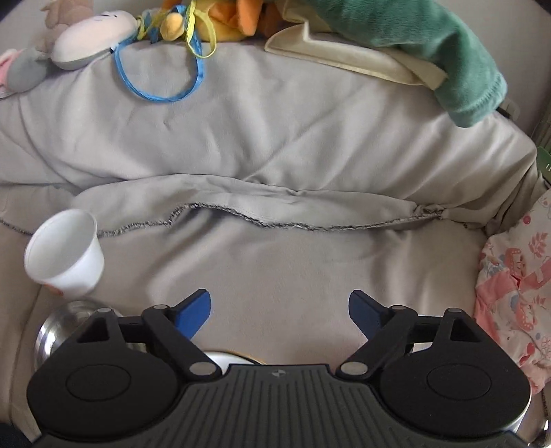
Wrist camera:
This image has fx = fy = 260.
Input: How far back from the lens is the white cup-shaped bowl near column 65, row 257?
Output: 0.317 metres
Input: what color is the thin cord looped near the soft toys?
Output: It's blue, with some yellow.
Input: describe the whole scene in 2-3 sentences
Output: The view looks down on a wrinkled grey cloth surface, with black gripper jaws coming in from the bottom. A white cup and other round containers sit toward the lower left, partly hidden by the left jaw. Soft toys and a green rolled or bunched cloth lie along the top, and a pink patterned fabric shows at the right edge.
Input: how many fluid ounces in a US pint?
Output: 16 fluid ounces
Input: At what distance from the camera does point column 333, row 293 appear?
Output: 0.362 metres
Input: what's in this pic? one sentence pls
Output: A gripper's two black jaws reach over a grey fabric surface with a few cups or bowls at the left, and soft toys and a green cloth at the top.
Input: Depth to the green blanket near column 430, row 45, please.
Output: 0.240 metres
